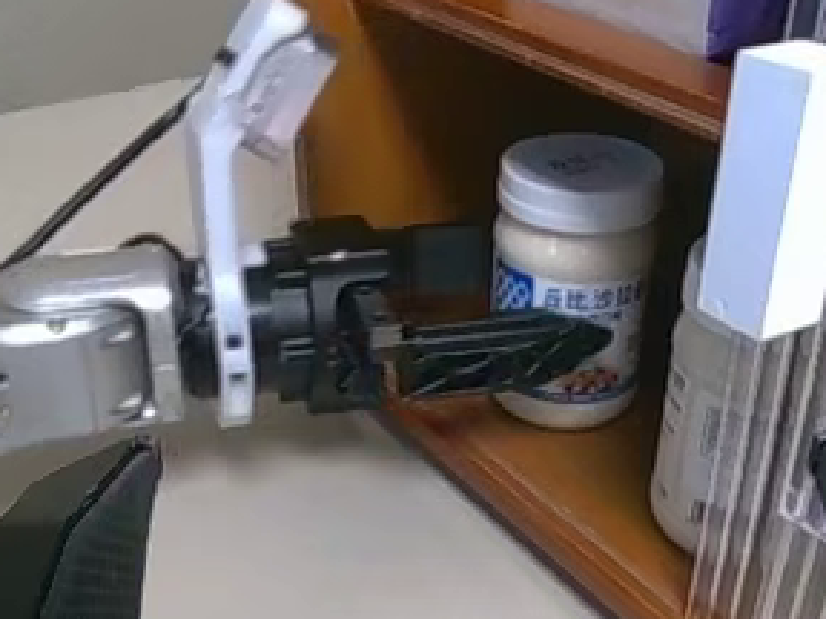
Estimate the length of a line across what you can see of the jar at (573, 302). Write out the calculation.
Real size ≈ 9.1 cm
Edges: (565, 429), (584, 134)
Apparent size = √((584 − 565)² + (429 − 134)²) = 296 px
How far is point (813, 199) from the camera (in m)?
0.199
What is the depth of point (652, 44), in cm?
26.9
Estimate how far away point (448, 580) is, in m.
0.334
